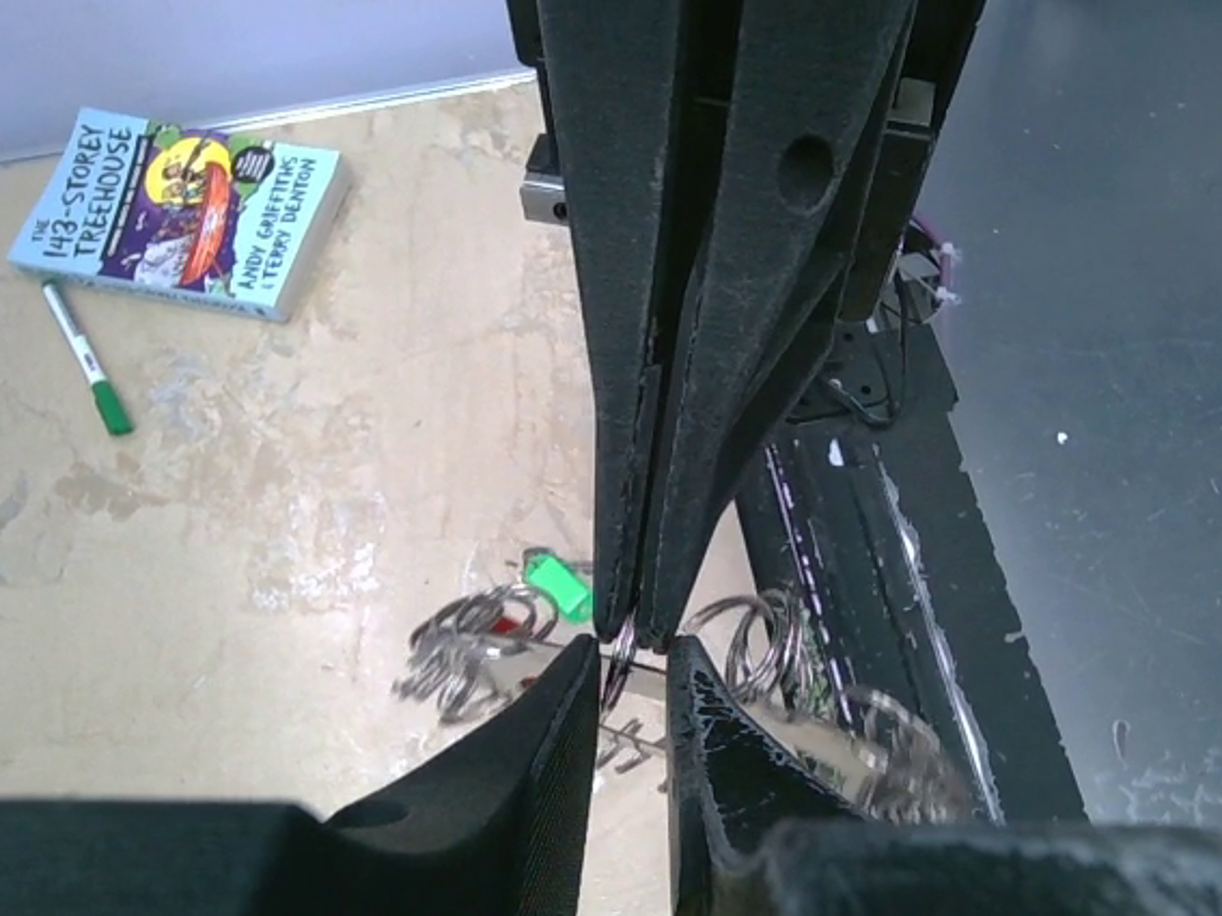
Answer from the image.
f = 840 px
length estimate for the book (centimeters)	20.1
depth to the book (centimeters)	57.7
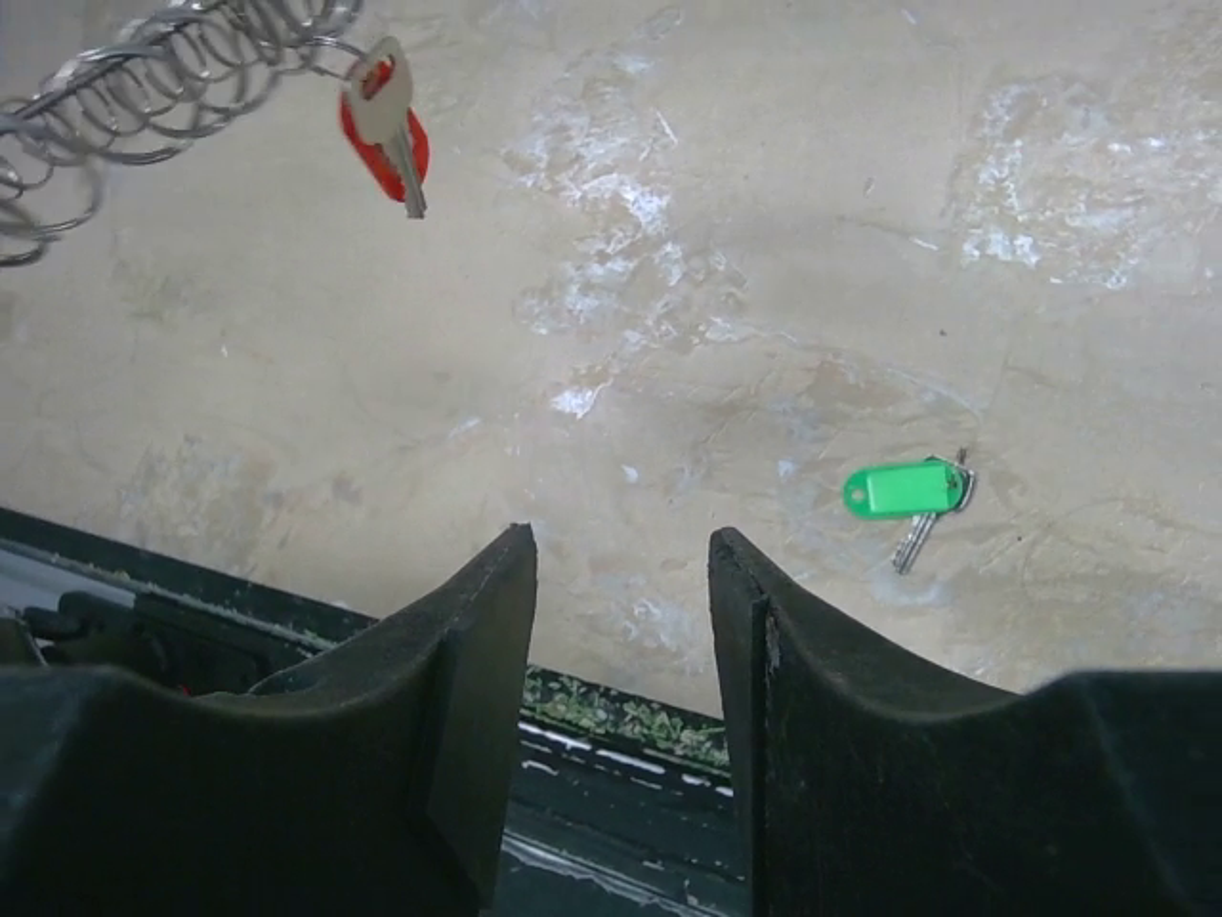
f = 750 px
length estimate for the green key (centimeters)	5.1
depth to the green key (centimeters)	32.3
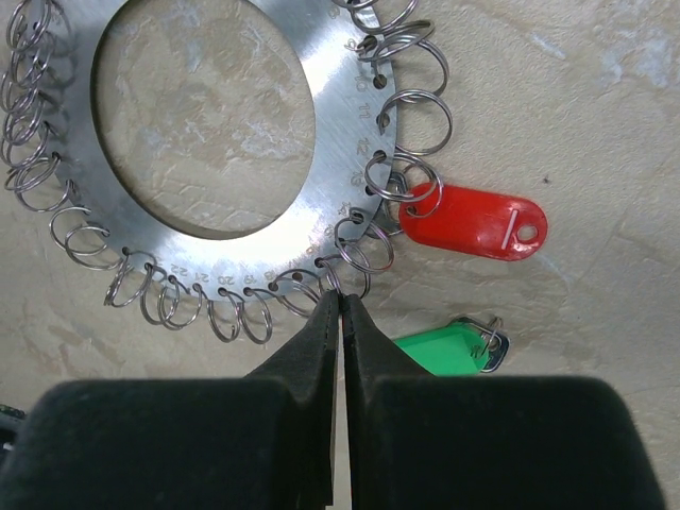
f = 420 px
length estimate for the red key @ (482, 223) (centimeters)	4.9
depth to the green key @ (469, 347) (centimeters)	15.7
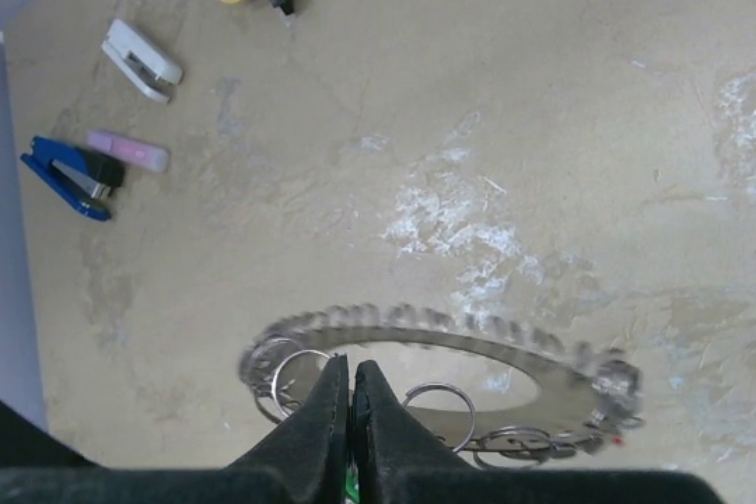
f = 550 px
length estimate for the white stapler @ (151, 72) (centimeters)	9.0
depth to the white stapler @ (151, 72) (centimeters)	53.8
